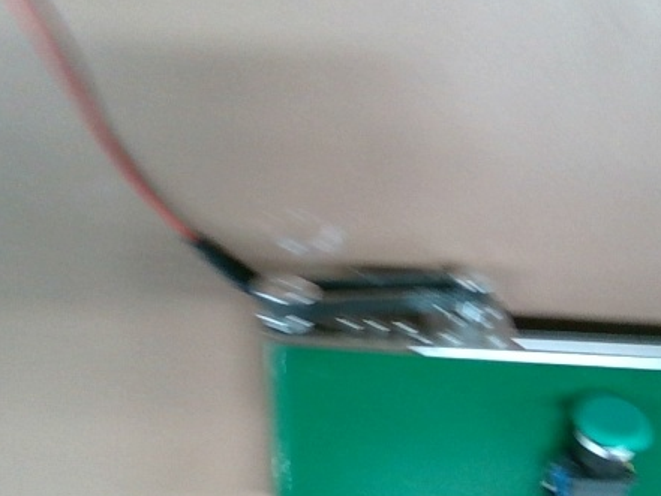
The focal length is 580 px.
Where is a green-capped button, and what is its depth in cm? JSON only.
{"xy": [610, 421], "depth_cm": 31.8}
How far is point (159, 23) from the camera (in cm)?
29.5
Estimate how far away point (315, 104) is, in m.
0.315
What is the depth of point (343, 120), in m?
0.319
